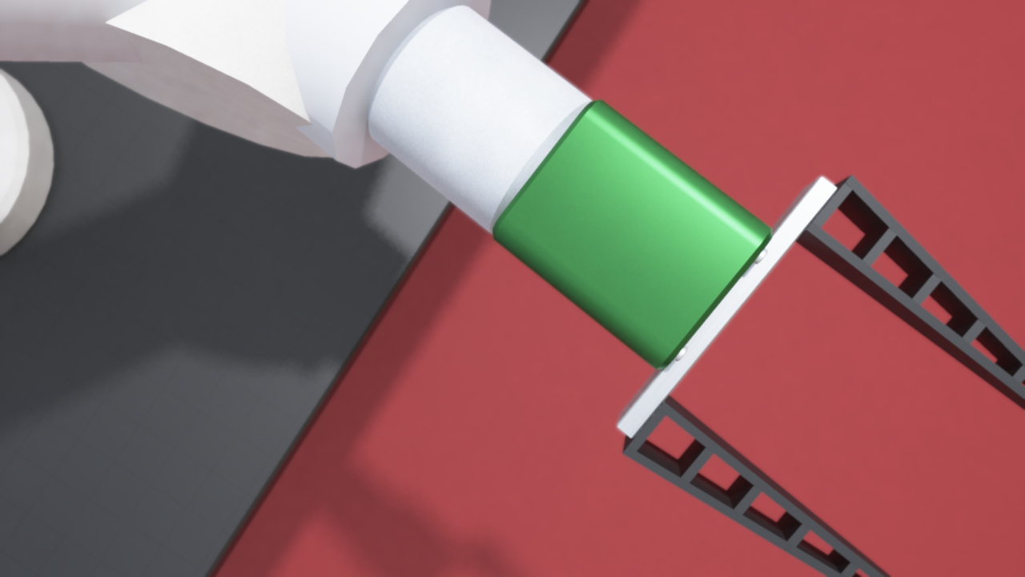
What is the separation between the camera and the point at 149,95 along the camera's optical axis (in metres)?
0.302

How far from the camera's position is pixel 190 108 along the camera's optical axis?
0.973 ft

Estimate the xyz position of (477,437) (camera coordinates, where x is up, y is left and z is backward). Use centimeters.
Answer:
(-19.0, 4.5, -108.5)

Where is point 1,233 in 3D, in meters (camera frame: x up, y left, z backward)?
(0.030, 0.276, -0.457)

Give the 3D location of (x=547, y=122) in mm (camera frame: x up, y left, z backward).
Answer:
(46, -10, -235)

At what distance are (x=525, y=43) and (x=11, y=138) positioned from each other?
28.8 centimetres

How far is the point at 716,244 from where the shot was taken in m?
0.225

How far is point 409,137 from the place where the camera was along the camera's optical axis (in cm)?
24.6

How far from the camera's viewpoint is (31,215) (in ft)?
1.547

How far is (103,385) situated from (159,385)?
31mm

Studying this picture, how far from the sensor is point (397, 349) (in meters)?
1.091

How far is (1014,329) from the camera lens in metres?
1.133

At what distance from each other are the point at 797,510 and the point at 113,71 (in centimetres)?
25.6

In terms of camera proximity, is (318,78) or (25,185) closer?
(318,78)

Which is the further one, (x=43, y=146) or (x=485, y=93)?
(x=43, y=146)

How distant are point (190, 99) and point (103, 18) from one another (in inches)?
2.46

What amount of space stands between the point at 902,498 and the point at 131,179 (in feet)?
3.320

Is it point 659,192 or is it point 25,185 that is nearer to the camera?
point 659,192

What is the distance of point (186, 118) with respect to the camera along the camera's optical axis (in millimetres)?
491

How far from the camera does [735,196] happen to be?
113.2 centimetres

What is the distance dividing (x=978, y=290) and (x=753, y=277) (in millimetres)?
1058
